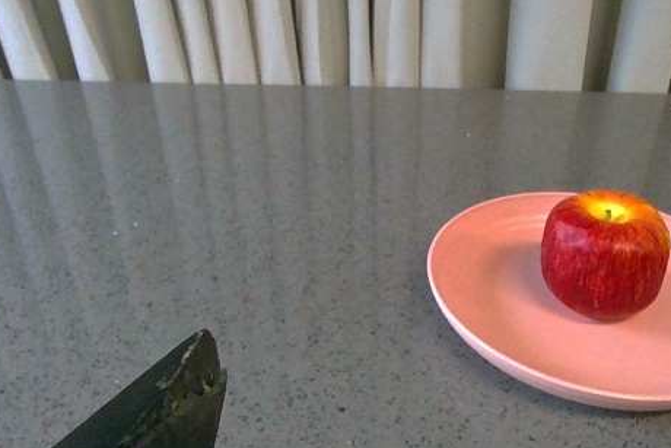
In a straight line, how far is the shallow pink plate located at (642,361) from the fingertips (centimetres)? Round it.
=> It's 25cm.
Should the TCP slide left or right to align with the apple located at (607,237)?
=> My answer: right.
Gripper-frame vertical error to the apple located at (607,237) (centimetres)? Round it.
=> It's 9cm down.
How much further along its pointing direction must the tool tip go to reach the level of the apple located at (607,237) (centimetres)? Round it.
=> Approx. 18cm.
